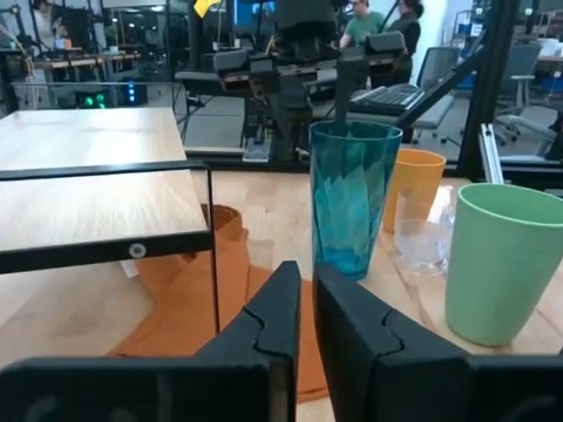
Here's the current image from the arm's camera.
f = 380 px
do i go right to grab the tall teal ribbed tumbler at (350,194)?
Answer: Yes
How far forward until the jaws are level with the tall teal ribbed tumbler at (350,194)? Reply in plain English.
Answer: 24.0 centimetres in the pointing direction.
